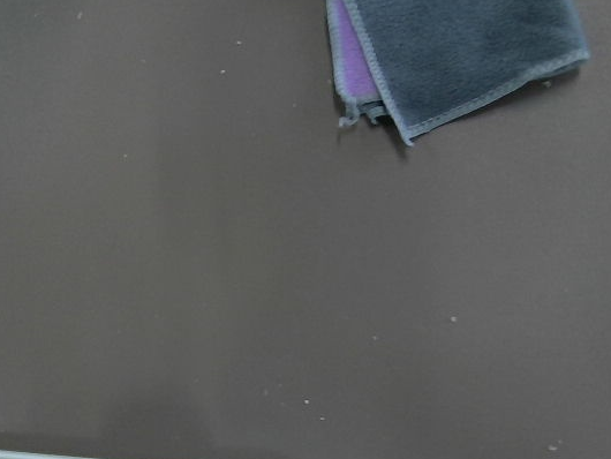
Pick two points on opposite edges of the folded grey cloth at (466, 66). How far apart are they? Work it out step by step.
True span ~ 13.1 cm
Edge pixels: (332, 66), (580, 66)
Span in pixels = 580 - 332 = 248 px
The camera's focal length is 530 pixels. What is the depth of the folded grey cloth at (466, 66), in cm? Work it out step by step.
Depth = focal length * true span / span in pixels = 530 * 13.1 / 248 = 28.0 cm
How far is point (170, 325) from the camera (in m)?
0.328
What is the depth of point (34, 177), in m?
0.352
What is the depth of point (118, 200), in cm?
33.8
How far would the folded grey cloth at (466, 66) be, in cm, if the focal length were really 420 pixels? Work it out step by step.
Depth = focal length * true span / span in pixels = 420 * 13.1 / 248 = 22.2 cm
